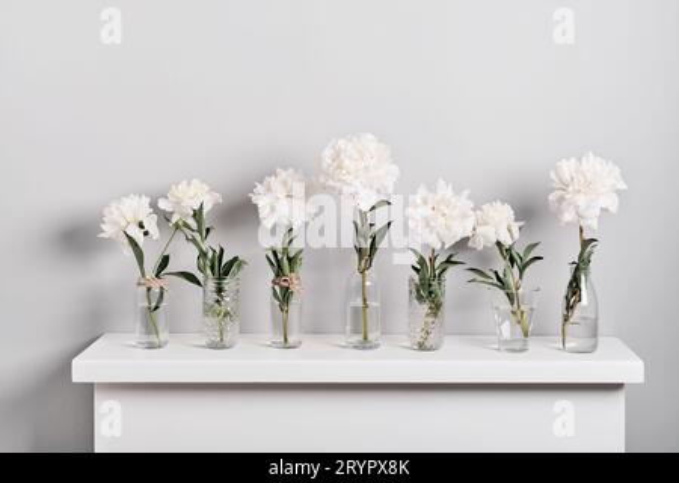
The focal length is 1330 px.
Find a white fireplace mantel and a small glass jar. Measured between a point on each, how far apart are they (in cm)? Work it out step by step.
White fireplace mantel: pixel (353, 397), depth ≈ 234.8 cm
Small glass jar: pixel (581, 317), depth ≈ 236.9 cm
Difference in the image plane ≈ 42.8 cm
Depth difference = 236.9 - 234.8 = 2.1 cm
Distance = √(difference in the image plane² + depth difference²) = √(42.8² + 2.1²) = 42.9 cm
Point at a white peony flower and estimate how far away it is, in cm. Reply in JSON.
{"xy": [359, 169], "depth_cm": 229.5}
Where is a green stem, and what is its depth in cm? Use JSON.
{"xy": [575, 292], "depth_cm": 237.7}
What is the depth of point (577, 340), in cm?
236.9
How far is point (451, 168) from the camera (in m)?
2.464
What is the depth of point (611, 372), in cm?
228.5
